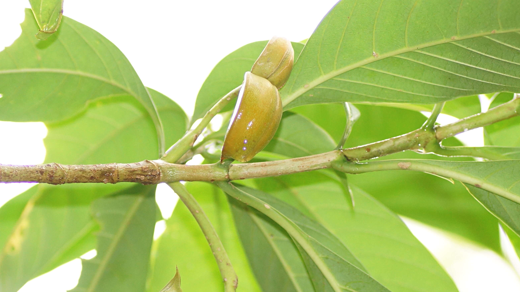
Q: Let me know the depth of the wet stem located at (220,263). No need to be exact.
A: 0.36 metres.
Q: How far does the paired seed pod located at (259,102) lie from the point of view of this shot? No need to be exact.
A: 0.34 metres.
Q: Checking: how far is the green leaf located at (447,36) from my camera right now? No need to be exact.
A: 0.34 metres.
Q: How much larger is the depth of the spot at pixel (139,127) than that of the spot at pixel (334,44)? No need to be exact.
A: 0.15 metres.
Q: Any idea how far the green leaf located at (447,36) is from the paired seed pod located at (259,102)? No need to be exact.
A: 0.08 metres.
Q: what's the real distance the wet stem located at (220,263) to the spot at pixel (334,44)
No need to be exact.
A: 0.10 metres.
Q: If I'm looking through this camera, how far away is the spot at pixel (417,61)? No need to be exact.
A: 0.36 metres.
